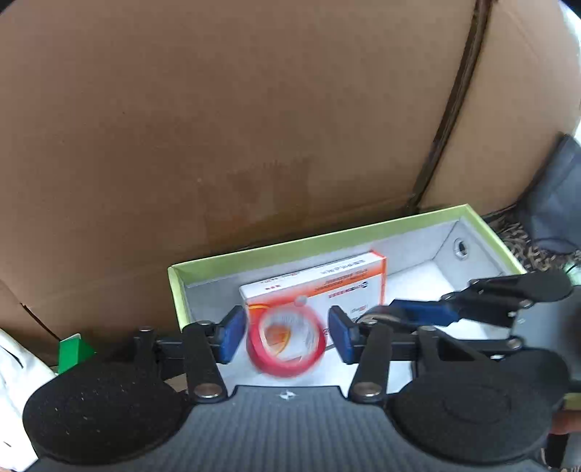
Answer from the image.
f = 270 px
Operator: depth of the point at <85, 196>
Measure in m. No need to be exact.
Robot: 0.09 meters.
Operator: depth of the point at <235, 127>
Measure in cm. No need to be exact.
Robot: 11 centimeters.
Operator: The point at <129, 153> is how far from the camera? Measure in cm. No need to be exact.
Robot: 9 centimeters.
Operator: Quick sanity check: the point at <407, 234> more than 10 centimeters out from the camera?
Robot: Yes.
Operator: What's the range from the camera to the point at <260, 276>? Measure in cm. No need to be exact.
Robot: 18 centimeters.
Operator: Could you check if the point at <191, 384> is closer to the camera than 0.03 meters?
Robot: No.
